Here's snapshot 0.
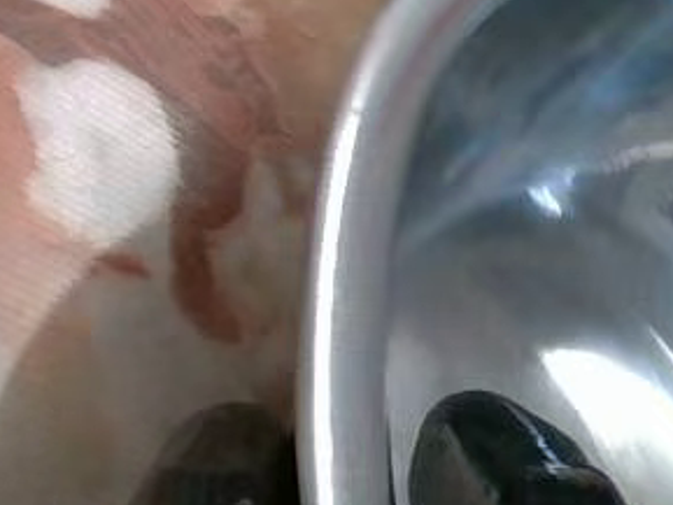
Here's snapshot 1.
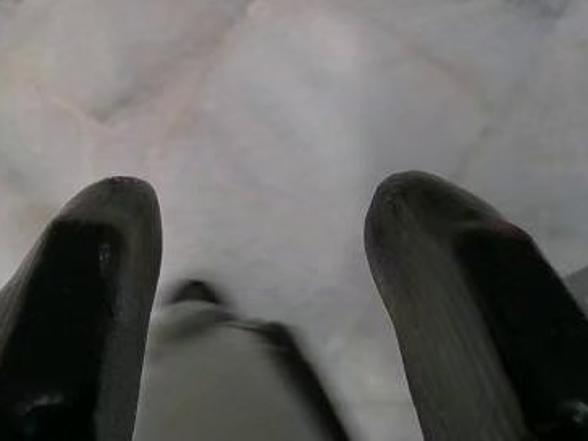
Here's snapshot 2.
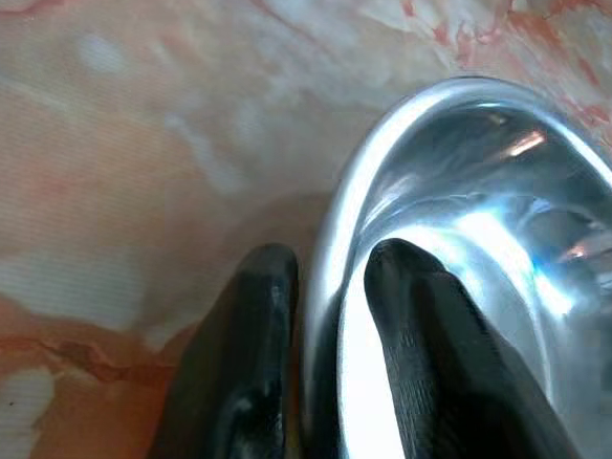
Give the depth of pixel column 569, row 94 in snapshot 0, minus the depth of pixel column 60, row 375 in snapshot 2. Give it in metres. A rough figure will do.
0.05 m.
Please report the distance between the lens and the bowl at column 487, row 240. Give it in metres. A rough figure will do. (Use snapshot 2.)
Approx. 0.17 m.
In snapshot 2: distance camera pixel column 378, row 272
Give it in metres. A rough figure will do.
Approx. 0.09 m.
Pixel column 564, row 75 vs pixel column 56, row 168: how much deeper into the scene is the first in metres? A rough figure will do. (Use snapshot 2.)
Approx. 0.18 m.
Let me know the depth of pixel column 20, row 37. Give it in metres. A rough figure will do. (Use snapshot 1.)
Approx. 0.64 m.
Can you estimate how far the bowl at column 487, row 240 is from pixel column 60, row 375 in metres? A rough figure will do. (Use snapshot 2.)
Approx. 0.15 m.
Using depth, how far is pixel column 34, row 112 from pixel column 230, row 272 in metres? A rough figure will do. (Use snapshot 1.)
Approx. 0.26 m.
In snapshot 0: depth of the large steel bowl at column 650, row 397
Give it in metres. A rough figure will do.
Approx. 0.17 m.
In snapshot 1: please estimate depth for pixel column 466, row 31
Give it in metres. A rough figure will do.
Approx. 0.70 m.
